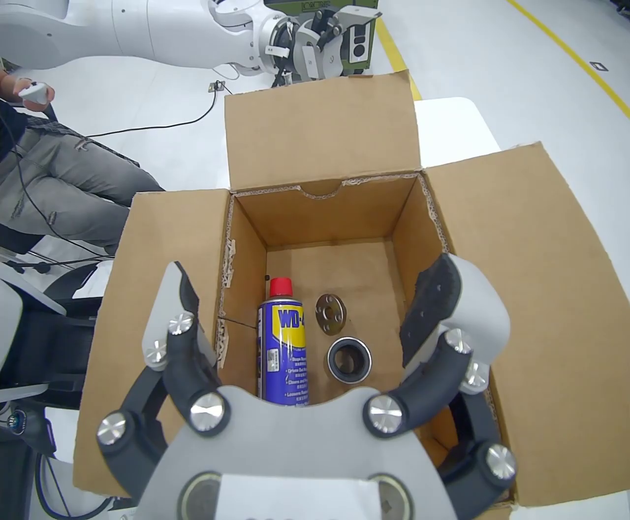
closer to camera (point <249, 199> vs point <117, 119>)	point <249, 199>
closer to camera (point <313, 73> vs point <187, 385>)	point <187, 385>
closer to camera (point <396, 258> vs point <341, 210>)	point <341, 210>
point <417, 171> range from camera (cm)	26
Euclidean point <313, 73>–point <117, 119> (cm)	200
